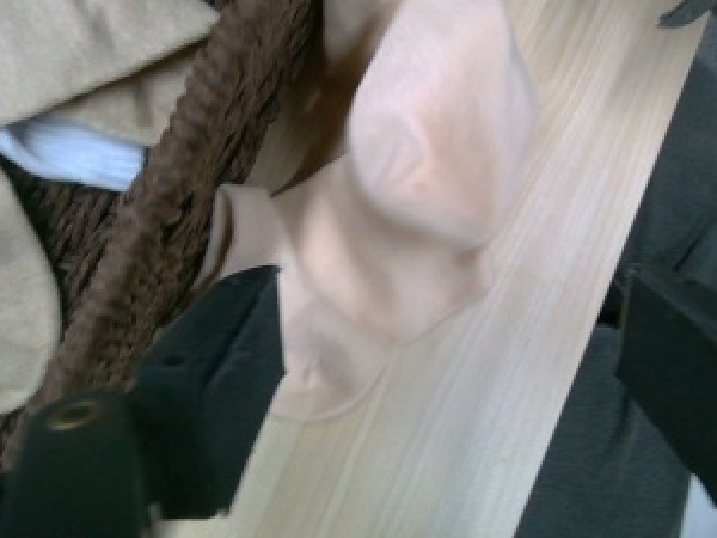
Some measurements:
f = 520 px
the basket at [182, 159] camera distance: 9.5 cm
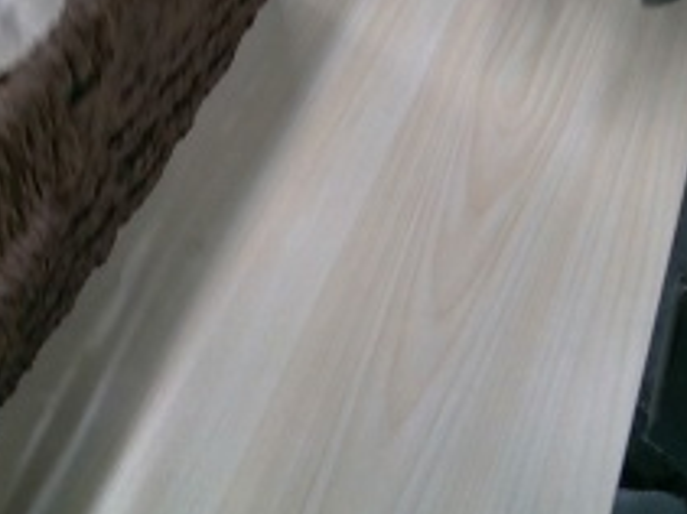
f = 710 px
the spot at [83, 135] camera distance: 13.4 cm
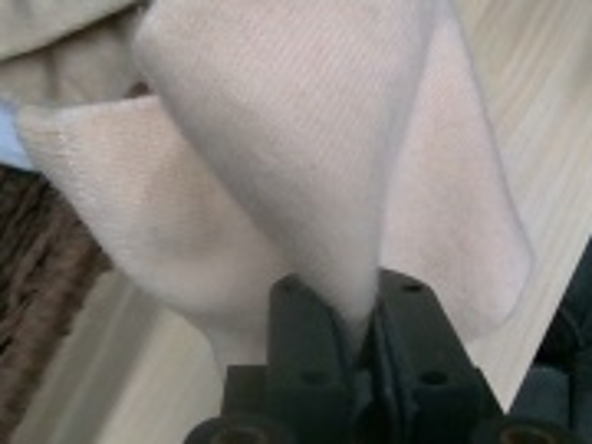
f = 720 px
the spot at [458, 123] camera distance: 11.7 cm
